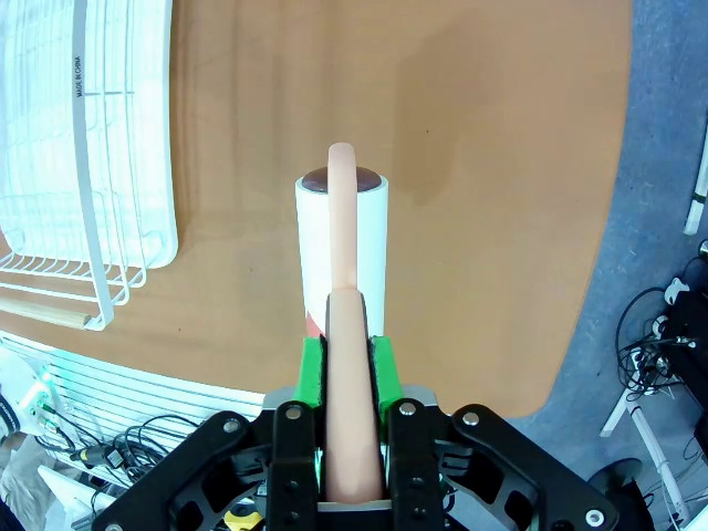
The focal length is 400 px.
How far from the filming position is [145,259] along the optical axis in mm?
397

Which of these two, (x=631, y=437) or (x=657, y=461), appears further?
(x=631, y=437)

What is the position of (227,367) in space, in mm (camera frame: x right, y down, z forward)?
(-154, 114, 460)

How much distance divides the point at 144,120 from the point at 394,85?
243mm

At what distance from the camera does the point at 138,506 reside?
0.071m

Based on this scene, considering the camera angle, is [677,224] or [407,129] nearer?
[407,129]

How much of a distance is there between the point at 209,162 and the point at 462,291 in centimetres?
28.0

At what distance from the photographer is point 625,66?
0.928 ft

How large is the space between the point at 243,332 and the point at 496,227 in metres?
0.290

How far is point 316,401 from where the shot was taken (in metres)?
0.115

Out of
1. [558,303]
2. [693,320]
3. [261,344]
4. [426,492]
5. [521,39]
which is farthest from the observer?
[693,320]

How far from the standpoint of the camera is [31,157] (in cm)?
37.3

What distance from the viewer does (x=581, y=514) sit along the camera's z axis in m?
0.067

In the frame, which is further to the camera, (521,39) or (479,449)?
(521,39)

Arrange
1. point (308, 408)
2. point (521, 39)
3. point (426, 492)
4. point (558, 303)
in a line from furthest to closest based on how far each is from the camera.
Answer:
point (558, 303)
point (521, 39)
point (308, 408)
point (426, 492)

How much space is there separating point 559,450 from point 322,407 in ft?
5.486

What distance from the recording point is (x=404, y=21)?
295mm

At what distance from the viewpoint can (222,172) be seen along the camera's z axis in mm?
364

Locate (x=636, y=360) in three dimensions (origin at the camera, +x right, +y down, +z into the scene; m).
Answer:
(1.021, 0.313, 1.178)

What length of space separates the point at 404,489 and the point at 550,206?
1.113 feet

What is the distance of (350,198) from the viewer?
17.1 cm

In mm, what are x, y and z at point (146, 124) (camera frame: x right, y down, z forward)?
(-205, -147, 340)

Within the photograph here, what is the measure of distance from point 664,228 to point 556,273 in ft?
3.299
